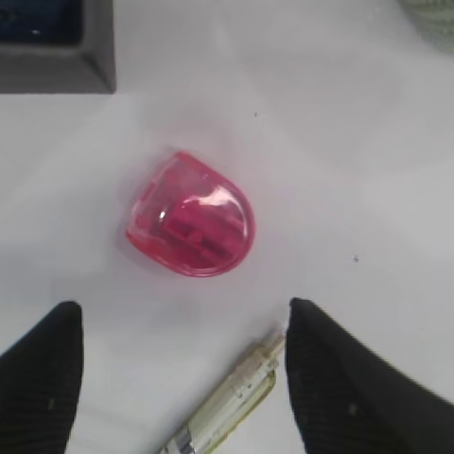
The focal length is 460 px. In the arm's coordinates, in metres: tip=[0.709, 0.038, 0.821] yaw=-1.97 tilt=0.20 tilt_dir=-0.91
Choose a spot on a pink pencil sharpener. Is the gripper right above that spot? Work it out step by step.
Pink pencil sharpener: pixel (191, 216)
Going straight down, the gripper lands at: (170, 269)
Error right in the image ≈ 0.005 m
Error up in the image ≈ 0.024 m
Image right, in the arm's axes = (cos(yaw), sin(yaw)) = (cos(-1.97), sin(-1.97)) = (-0.389, -0.921)
Image up, in the arm's axes = (-sin(yaw), cos(yaw)) = (0.921, -0.389)
Move = error right · image right + error up · image up = 0.005 · (-0.389, -0.921) + 0.024 · (0.921, -0.389) = (0.020, -0.014) m
New position = tip + move = (0.709, 0.038) + (0.020, -0.014) = (0.729, 0.024) m
Length of the move = √(0.020² + (-0.014)²) = 0.024 m
Lined up (within 0.02 m)? 0.024 ≥ 0.02, so no
